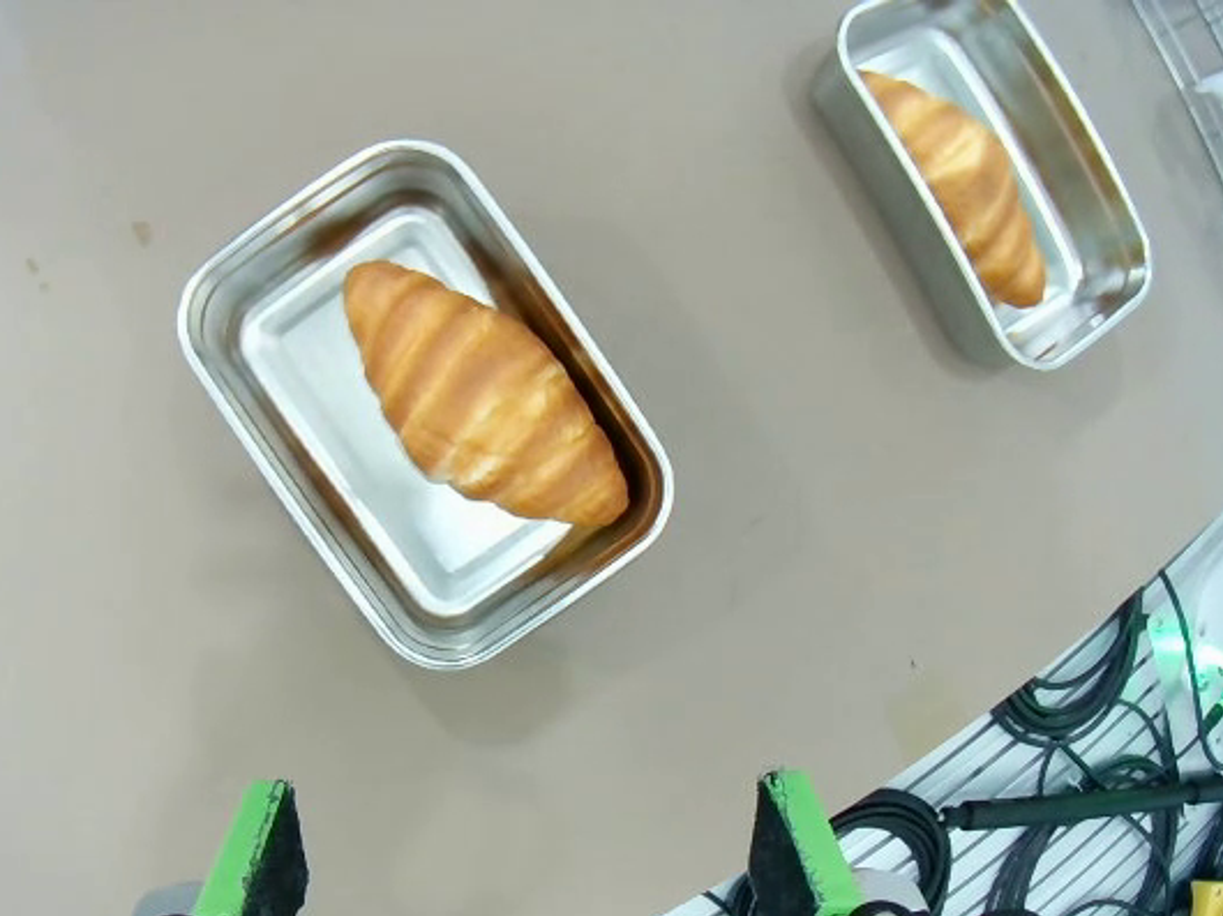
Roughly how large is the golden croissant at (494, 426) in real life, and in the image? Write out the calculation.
True size ≈ 12.1 cm
Opposite edges: (394, 264), (551, 517)
Apparent size = √((551 - 394)² + (517 - 264)²) = 298 px
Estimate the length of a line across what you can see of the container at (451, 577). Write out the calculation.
True size ≈ 13.3 cm
Opposite edges: (285, 503), (566, 306)
Apparent size = √((566 - 285)² + (503 - 306)²) = 343 px
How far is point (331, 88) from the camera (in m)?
0.332
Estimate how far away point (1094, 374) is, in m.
0.370
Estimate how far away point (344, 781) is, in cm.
37.7
